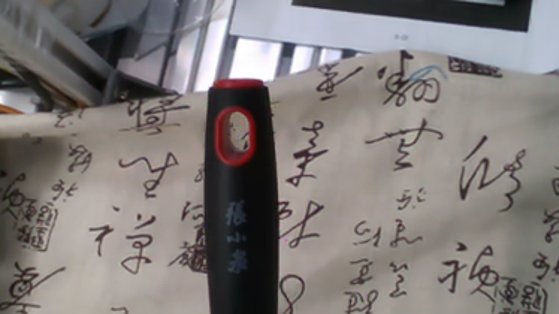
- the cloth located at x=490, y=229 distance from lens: 0.399 meters
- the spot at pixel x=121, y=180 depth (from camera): 0.437 meters
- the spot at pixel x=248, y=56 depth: 0.451 meters
